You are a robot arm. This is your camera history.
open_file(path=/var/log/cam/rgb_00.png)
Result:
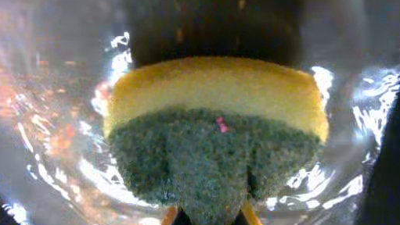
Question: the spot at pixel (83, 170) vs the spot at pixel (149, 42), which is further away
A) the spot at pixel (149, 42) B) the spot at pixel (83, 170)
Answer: B

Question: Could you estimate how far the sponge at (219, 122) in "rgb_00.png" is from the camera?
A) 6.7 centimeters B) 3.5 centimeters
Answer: A

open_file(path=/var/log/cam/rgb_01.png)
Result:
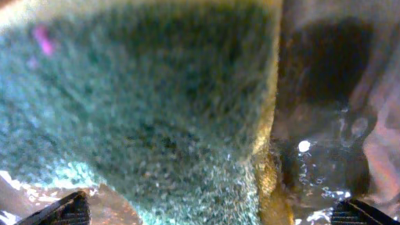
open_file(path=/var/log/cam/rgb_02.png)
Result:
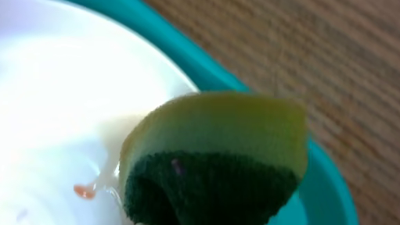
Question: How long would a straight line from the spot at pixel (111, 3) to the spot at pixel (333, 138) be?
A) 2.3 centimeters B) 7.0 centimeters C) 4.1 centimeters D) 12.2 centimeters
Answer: D

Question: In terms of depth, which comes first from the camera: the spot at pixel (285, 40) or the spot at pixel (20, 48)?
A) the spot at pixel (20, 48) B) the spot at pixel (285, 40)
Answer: A

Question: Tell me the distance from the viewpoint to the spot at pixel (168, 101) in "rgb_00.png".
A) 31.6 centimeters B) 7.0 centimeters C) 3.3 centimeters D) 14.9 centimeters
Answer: B

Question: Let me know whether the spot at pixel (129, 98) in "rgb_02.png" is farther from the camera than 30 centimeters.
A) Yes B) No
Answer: B

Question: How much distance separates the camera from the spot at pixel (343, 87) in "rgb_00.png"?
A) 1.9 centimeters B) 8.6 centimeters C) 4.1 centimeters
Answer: B

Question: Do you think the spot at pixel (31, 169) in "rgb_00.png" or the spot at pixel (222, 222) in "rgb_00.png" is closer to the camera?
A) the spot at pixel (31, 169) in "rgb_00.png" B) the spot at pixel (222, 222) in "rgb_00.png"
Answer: B

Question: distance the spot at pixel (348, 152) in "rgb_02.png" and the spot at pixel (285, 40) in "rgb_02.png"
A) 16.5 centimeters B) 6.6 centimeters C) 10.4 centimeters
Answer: B

